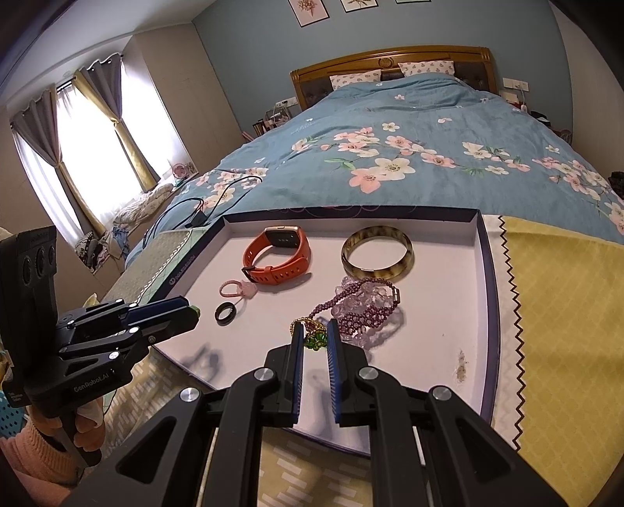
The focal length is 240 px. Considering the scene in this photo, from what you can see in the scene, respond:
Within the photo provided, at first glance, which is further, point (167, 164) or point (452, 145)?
point (167, 164)

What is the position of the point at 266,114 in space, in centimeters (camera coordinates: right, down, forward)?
(-51.3, -171.4, 220.3)

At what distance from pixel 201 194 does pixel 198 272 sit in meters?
0.71

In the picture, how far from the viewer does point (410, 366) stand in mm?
131

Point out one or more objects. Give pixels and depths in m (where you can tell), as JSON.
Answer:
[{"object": "black ring", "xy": [226, 313]}, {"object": "tray", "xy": [486, 250], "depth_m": 0.140}, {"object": "purple bracelet", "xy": [363, 304]}]

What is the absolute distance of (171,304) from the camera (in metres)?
0.17

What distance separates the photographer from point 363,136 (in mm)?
626

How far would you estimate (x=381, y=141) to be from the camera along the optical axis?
0.59 m

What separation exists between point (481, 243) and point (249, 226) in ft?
0.84

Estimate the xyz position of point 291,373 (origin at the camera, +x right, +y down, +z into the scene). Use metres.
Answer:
(-0.008, 0.038, 0.082)

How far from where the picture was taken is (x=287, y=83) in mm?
1874

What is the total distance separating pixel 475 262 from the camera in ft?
0.54

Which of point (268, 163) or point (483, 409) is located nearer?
point (483, 409)

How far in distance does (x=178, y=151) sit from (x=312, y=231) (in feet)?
8.44

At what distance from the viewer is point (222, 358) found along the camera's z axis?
17.7 cm

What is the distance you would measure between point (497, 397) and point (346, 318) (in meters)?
0.11

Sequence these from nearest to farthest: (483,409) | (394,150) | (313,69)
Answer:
1. (483,409)
2. (394,150)
3. (313,69)

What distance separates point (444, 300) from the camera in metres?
0.15
